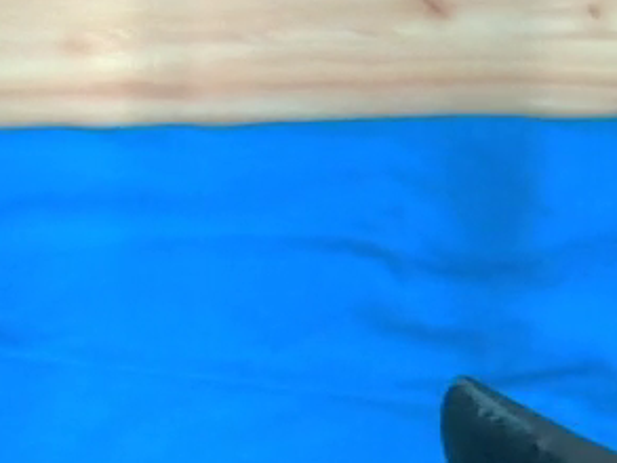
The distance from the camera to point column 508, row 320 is 30.7 centimetres.
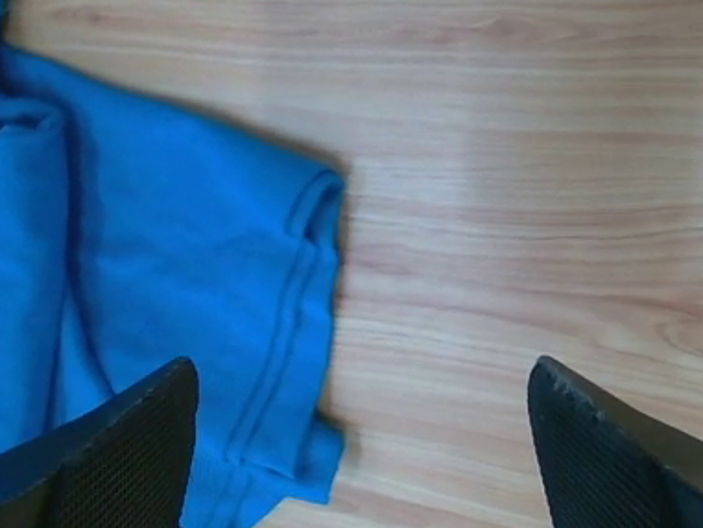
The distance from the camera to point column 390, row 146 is 22.5 centimetres.
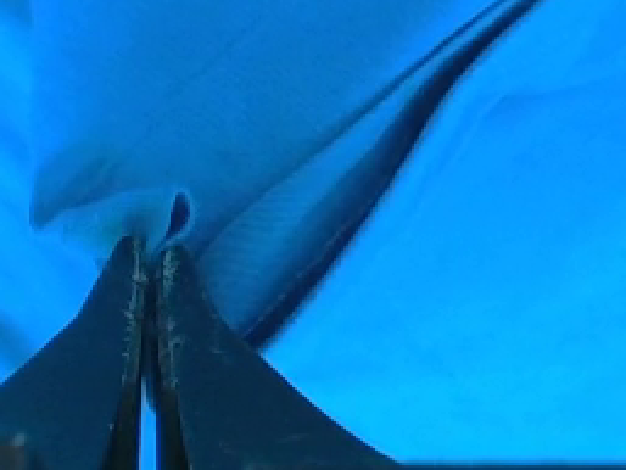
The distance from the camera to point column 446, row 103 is 20.3 centimetres.
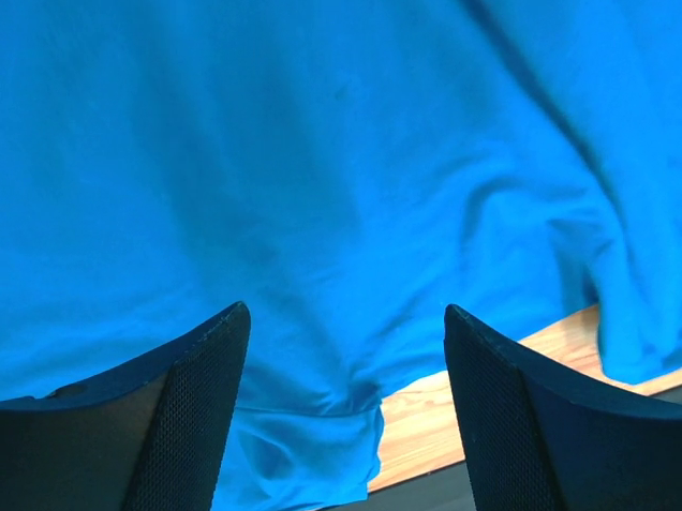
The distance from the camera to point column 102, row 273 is 17.8 centimetres.
